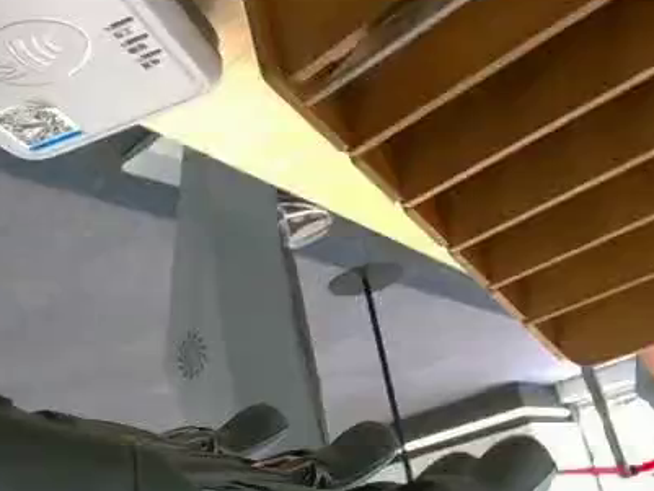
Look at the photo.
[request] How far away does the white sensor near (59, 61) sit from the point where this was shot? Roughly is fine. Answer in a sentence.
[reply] It's about 220 mm away.
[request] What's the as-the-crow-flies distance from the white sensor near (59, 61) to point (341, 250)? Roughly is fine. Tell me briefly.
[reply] About 2185 mm apart.
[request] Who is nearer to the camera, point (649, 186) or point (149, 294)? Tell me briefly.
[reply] Should be point (649, 186).
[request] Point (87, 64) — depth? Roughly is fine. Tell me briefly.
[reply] 223 mm.
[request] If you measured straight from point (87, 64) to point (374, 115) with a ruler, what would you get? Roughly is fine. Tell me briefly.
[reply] Around 92 mm.
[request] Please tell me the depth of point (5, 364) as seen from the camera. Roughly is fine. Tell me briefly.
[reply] 2703 mm.
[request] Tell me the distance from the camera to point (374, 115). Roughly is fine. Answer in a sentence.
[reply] That's 201 mm.
